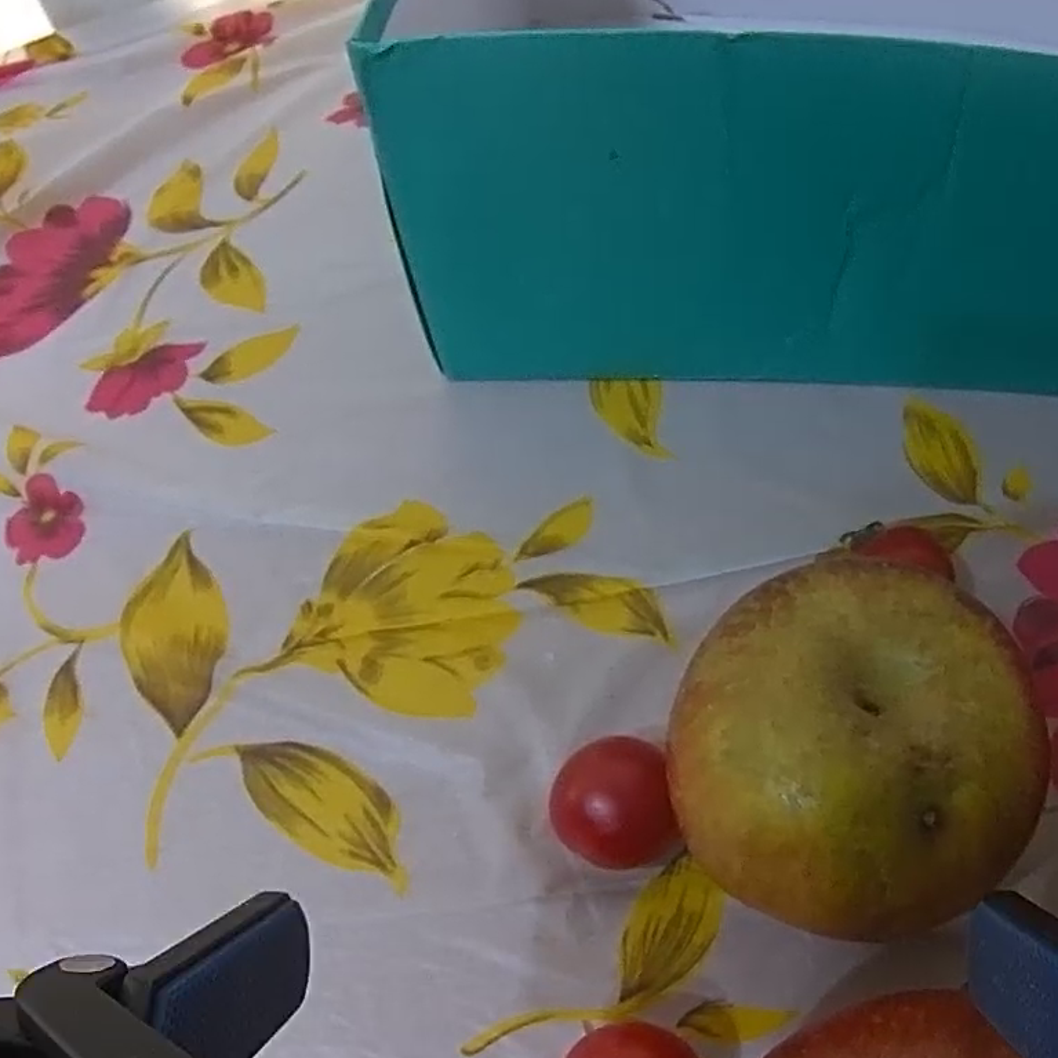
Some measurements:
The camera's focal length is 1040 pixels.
Input: Which side should I shove the apple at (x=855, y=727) from, left or right, so it slides out of the frame across the more distant side edge?
A: left B: right
Output: B: right
Input: Does moving the apple to the image centre require decreasing its x-coordinate?
A: yes B: no
Output: A: yes
